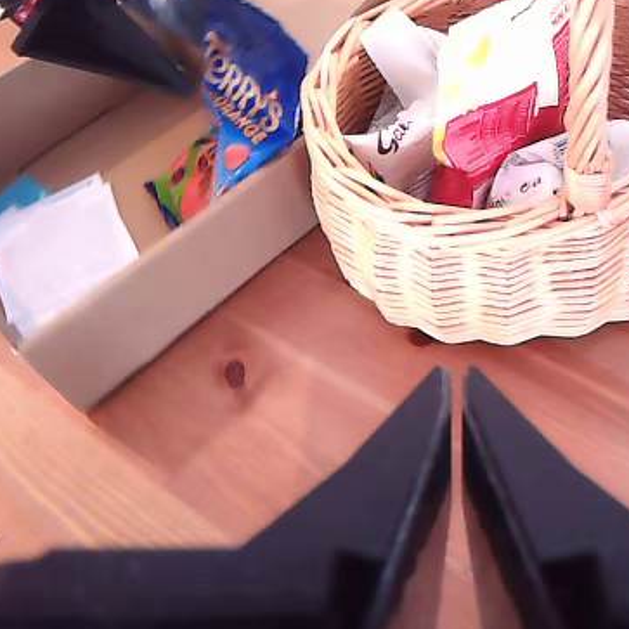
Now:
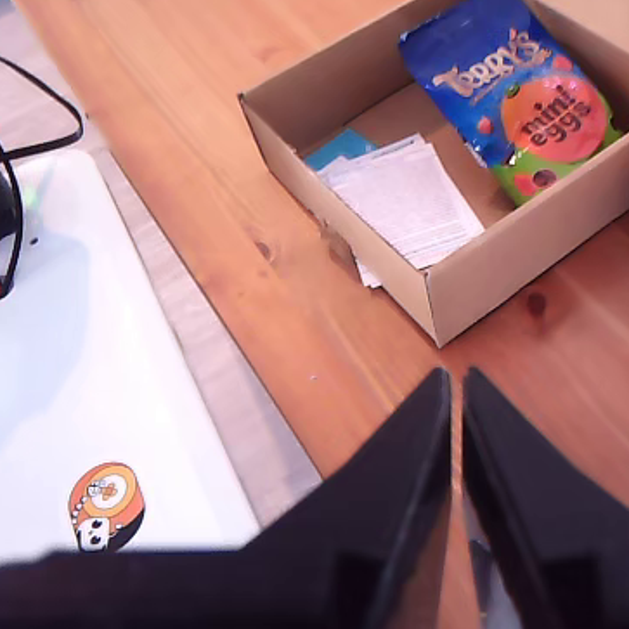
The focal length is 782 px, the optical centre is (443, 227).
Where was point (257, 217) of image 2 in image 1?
out of view
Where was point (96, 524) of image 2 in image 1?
out of view
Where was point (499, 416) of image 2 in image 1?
on the gripper
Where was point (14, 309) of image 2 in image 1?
out of view
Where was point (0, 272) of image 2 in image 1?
out of view
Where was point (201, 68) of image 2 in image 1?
out of view
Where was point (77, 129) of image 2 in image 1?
out of view
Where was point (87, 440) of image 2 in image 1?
out of view
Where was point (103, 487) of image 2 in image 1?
out of view
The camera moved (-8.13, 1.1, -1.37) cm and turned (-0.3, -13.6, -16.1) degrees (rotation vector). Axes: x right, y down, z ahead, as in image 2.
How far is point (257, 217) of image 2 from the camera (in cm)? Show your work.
Same point in image 1: out of view, so can't triangulate
Estimated depth ≈ 51.9 cm
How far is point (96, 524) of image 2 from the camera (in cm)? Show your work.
Same point in image 1: out of view, so can't triangulate
Estimated depth ≈ 40.1 cm
